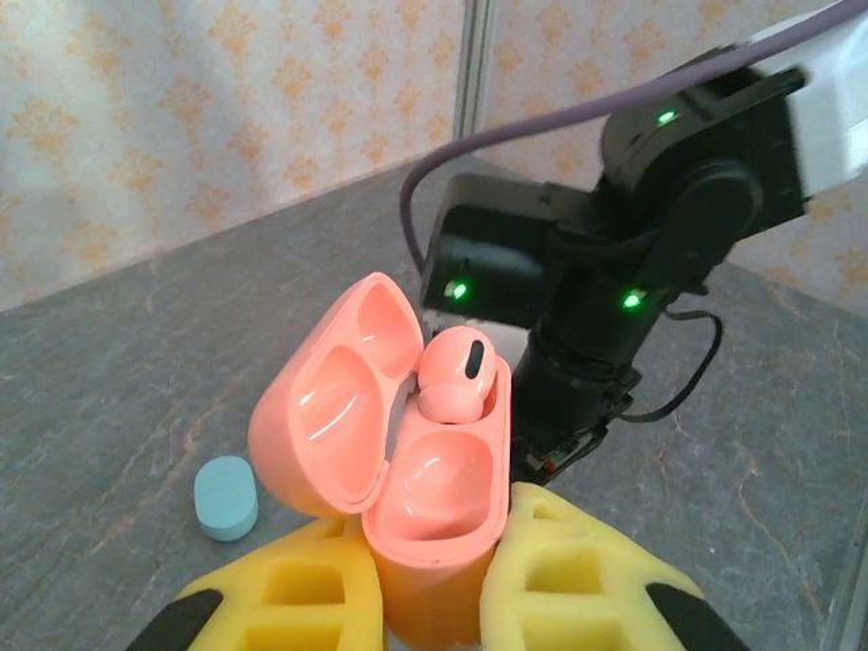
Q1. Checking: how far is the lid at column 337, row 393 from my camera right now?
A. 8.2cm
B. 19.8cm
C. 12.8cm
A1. A

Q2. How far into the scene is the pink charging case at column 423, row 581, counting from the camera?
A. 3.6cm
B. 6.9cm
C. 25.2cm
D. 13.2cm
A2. B

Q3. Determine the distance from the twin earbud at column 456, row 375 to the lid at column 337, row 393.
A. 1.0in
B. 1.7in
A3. A

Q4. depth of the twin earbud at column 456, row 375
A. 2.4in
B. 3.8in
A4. B

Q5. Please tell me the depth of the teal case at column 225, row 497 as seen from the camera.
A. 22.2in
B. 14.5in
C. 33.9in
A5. B

